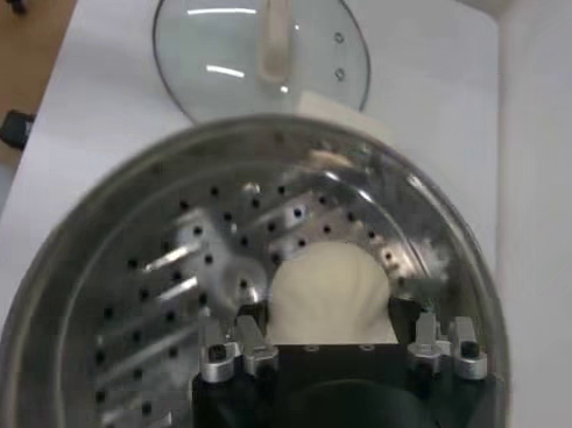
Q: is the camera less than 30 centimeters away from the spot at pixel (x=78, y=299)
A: Yep
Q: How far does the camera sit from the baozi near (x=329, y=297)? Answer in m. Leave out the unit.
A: 0.231
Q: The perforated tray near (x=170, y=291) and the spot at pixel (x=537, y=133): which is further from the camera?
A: spot at pixel (x=537, y=133)
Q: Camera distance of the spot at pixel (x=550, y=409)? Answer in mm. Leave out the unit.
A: 387
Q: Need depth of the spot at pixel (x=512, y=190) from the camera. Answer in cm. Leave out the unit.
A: 50.7
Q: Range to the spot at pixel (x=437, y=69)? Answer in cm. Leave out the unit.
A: 53.5
